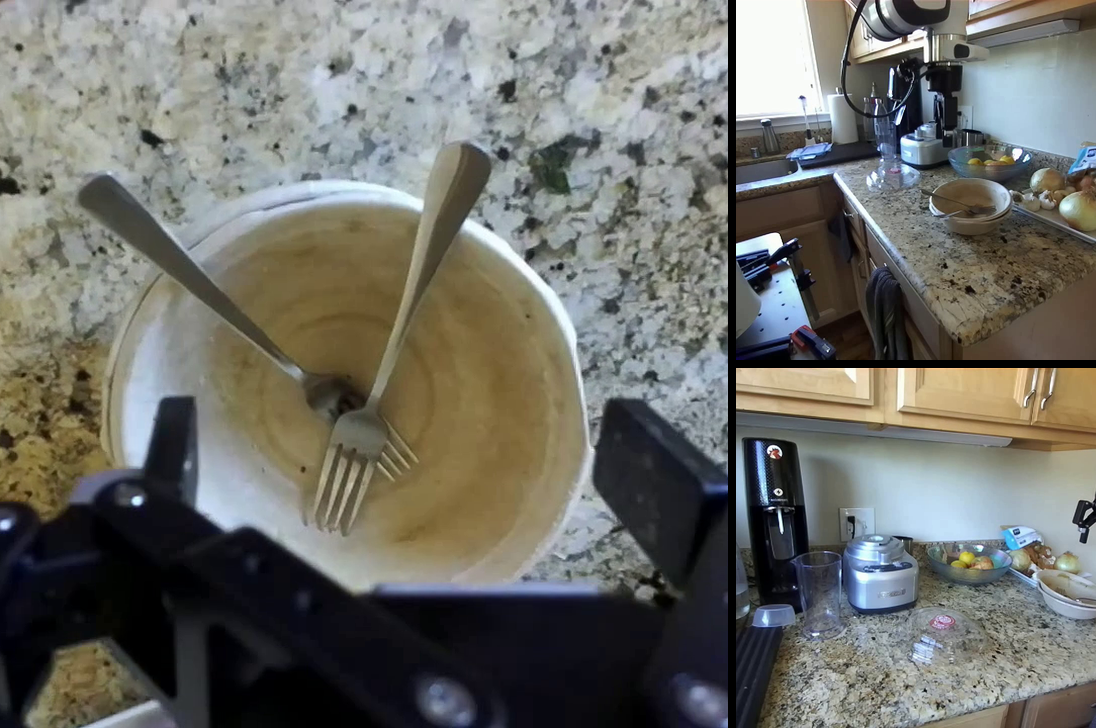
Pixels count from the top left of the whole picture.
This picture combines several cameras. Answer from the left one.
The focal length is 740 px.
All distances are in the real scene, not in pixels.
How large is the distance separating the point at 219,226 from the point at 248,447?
12.9 cm

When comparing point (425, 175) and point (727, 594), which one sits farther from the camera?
point (425, 175)

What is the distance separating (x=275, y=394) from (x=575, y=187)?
0.180 metres

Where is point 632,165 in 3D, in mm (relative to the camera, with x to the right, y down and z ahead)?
(128, -96, 381)

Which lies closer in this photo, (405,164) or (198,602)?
(198,602)

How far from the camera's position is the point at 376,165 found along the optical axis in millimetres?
364

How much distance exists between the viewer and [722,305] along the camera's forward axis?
41.1cm

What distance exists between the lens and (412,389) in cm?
37.8

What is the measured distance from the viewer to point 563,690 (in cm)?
8.4

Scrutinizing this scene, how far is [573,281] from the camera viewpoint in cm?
39.6

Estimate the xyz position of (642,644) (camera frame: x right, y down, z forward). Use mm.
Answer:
(32, 33, 91)

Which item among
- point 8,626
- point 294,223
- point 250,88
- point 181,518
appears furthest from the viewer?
point 250,88

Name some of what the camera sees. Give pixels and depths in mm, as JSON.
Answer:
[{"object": "bowl", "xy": [480, 433], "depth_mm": 375}]

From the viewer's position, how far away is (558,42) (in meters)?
0.357

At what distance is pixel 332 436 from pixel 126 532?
0.276 meters

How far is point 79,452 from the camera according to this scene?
1.296 feet

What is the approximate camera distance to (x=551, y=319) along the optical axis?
0.311 m

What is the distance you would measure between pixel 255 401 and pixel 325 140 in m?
0.135
